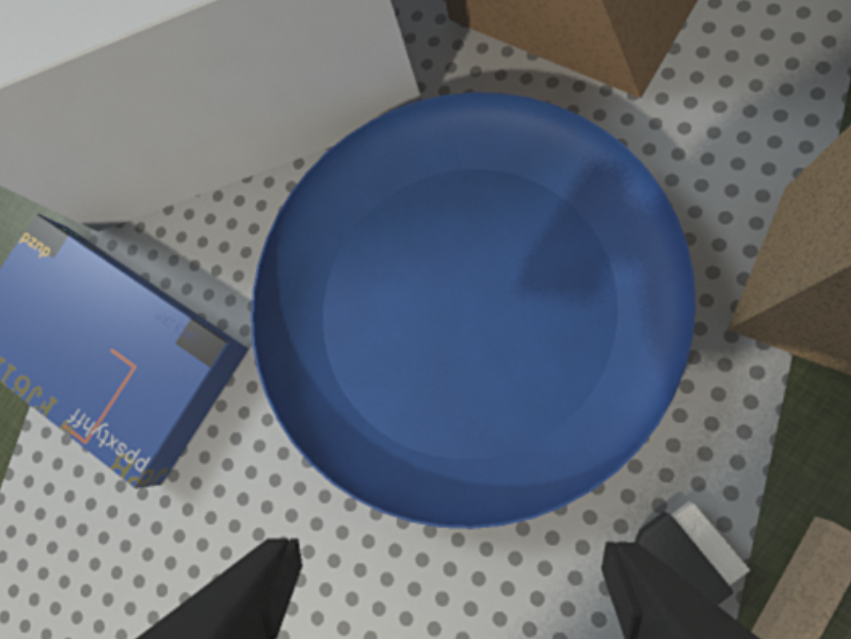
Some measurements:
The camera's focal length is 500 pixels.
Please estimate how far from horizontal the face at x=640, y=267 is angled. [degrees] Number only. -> 21
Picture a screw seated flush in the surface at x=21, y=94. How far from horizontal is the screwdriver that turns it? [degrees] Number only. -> 0
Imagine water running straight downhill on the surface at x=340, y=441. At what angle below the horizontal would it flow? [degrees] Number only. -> 24
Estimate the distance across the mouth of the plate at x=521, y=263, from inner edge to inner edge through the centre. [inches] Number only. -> 8.1
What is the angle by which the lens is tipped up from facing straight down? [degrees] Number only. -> 17
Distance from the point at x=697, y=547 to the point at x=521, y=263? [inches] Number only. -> 6.0
